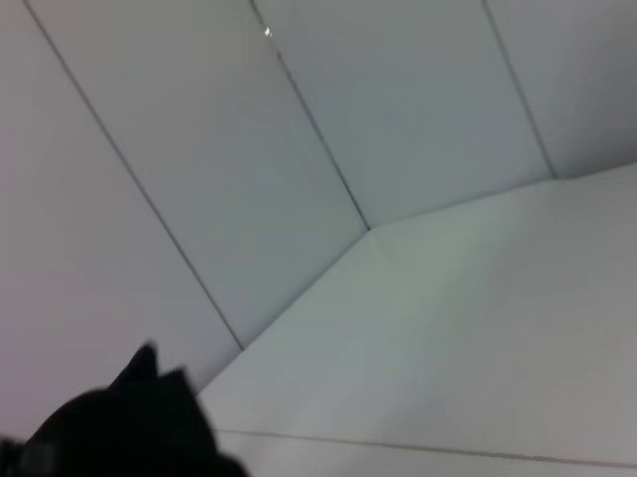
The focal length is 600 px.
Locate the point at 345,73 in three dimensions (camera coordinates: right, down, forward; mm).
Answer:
(37, -286, 1027)

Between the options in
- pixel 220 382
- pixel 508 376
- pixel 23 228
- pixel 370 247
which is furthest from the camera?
pixel 370 247

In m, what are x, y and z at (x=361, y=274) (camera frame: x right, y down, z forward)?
(0.063, 0.057, 1.011)

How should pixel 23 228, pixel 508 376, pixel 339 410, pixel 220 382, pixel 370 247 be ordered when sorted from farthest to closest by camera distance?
pixel 370 247
pixel 220 382
pixel 23 228
pixel 339 410
pixel 508 376

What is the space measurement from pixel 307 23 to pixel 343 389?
24.42 inches

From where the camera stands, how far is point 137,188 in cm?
90.0

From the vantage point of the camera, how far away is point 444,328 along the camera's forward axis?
2.318ft

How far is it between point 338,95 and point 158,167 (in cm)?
34.3

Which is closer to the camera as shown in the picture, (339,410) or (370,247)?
(339,410)

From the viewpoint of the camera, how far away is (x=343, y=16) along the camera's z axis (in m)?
0.97

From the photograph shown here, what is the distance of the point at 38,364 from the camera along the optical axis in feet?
2.64

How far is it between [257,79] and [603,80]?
0.55m

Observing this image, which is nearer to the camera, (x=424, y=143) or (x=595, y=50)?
(x=595, y=50)

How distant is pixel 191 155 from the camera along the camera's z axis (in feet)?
3.15

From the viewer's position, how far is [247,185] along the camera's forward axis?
102.8cm

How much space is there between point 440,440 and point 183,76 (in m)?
0.69

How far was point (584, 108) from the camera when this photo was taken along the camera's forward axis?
0.85m

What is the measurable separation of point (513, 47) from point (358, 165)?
0.36 metres

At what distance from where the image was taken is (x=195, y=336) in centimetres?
95.0

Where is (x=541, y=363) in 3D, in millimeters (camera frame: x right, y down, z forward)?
(200, 113, 558)

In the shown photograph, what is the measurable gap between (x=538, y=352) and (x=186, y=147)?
0.62 meters

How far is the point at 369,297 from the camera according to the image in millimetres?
907

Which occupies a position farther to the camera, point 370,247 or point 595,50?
point 370,247
